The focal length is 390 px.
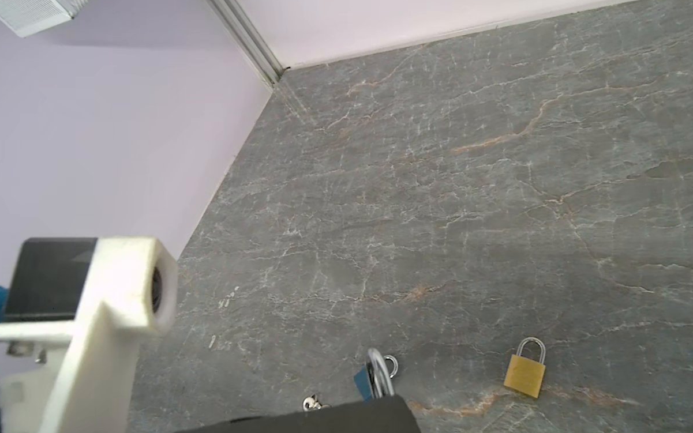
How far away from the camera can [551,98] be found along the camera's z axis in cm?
42.1

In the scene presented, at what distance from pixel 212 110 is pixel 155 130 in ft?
0.37

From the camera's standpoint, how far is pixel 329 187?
528mm

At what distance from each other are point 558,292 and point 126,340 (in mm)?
307

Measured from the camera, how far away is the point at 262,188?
0.61m

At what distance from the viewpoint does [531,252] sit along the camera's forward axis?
0.34m

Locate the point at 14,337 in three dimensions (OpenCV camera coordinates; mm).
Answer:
(-106, 36, 125)

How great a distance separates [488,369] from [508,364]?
0.054 feet

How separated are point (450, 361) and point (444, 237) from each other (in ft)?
0.40

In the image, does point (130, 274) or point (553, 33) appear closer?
point (130, 274)

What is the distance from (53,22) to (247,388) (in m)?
0.42

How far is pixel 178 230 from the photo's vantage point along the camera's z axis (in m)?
0.67

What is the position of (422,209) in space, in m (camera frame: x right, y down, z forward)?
(0.085, -0.006, 0.429)

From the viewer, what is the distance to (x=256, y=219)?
57.2cm

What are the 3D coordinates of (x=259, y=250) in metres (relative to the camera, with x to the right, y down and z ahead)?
(-0.117, 0.045, 0.530)

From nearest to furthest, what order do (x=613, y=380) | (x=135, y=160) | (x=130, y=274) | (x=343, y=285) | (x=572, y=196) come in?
(x=130, y=274) → (x=613, y=380) → (x=572, y=196) → (x=343, y=285) → (x=135, y=160)

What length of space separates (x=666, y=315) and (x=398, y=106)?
378mm

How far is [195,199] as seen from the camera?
0.69m

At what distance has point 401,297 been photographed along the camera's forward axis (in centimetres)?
38.1

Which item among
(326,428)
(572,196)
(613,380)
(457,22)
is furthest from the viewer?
(457,22)

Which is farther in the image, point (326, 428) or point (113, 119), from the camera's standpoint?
point (113, 119)

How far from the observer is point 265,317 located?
460mm

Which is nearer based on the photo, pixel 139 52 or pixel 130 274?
pixel 130 274
